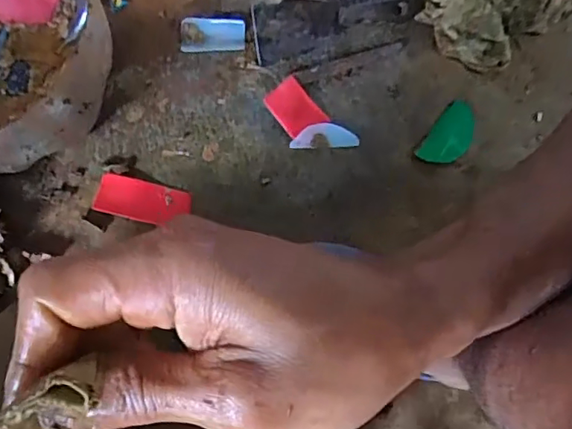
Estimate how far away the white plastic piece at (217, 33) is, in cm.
64.6
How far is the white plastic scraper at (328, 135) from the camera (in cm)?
62.0
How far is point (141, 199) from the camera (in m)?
0.602
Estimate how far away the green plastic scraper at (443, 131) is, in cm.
61.6
